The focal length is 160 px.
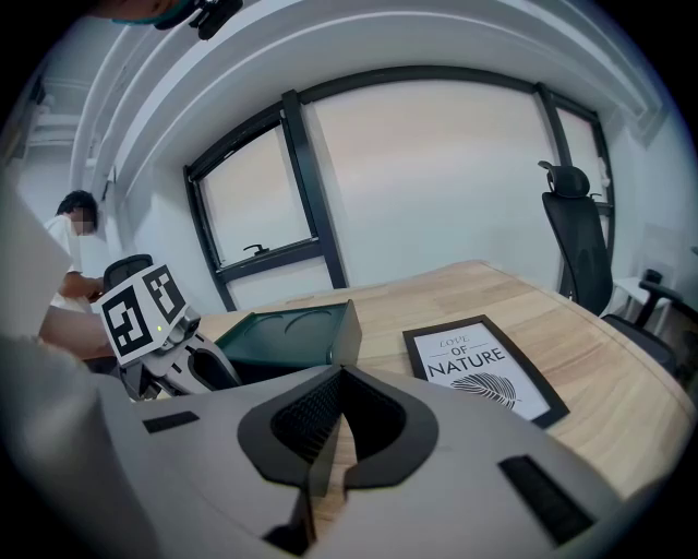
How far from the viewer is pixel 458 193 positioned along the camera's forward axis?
70.0cm

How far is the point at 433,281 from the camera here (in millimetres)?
451

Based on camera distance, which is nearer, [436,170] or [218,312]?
[436,170]

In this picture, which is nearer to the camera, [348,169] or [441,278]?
[441,278]

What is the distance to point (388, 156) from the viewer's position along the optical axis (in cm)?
69.4

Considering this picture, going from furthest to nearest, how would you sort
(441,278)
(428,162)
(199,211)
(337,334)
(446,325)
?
(199,211), (428,162), (441,278), (446,325), (337,334)

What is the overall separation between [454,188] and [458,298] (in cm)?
70.3

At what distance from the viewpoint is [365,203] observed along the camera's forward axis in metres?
0.79

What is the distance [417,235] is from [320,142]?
0.71 metres

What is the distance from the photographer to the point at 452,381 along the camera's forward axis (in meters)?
0.16

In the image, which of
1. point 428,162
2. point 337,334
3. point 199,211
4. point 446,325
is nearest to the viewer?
point 337,334

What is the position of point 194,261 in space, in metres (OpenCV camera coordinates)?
(-1.015, -0.139, 0.866)

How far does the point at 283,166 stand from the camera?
2.458 feet

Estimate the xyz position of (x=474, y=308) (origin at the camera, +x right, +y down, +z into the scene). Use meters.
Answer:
(0.257, 0.053, 0.281)

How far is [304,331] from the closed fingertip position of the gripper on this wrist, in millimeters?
155

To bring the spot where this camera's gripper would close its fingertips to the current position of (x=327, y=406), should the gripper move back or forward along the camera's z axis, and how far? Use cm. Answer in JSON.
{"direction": "back", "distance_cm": 2.8}

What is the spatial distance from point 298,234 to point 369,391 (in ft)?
2.96

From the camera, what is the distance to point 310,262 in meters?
0.90

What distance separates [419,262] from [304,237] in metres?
0.64

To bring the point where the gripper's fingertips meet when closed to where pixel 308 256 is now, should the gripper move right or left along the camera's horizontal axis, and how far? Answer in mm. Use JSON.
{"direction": "left", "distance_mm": 201}

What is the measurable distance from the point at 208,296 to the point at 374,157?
133.3 cm

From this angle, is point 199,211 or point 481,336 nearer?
point 481,336

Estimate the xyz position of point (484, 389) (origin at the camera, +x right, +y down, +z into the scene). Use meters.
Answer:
(0.153, 0.119, 0.132)

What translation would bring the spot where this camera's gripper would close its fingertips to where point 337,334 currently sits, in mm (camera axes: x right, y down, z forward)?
(-5, 13, 95)

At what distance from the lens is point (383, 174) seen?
2.386 ft

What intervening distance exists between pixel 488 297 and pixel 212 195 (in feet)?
4.82

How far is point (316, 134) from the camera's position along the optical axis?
0.69 metres
